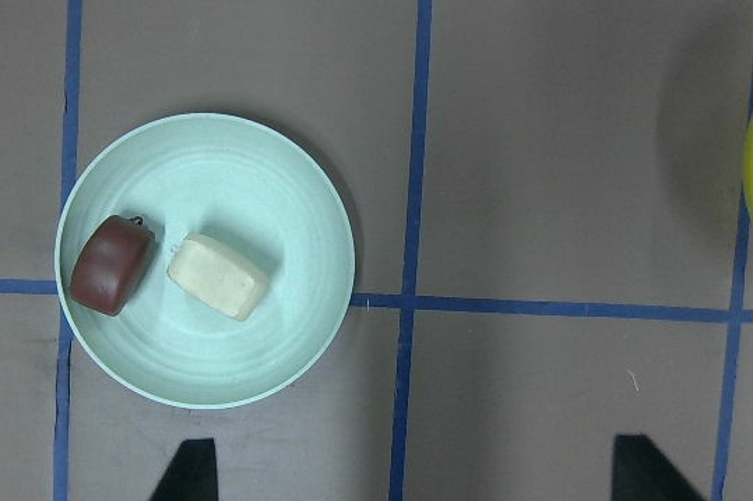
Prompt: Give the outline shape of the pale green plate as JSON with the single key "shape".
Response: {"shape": "circle"}

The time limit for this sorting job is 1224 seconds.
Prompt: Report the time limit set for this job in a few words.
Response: 1224 seconds

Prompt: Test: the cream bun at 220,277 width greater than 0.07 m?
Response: no

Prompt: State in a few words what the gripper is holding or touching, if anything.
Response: Nothing

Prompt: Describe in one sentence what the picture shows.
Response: A pale mint-green plate holding one dark brown and one cream-coloured small object sits on a grey surface marked with a grid of blue lines, with part of something yellow at the right edge.

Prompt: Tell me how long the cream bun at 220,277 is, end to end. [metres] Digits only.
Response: 0.062

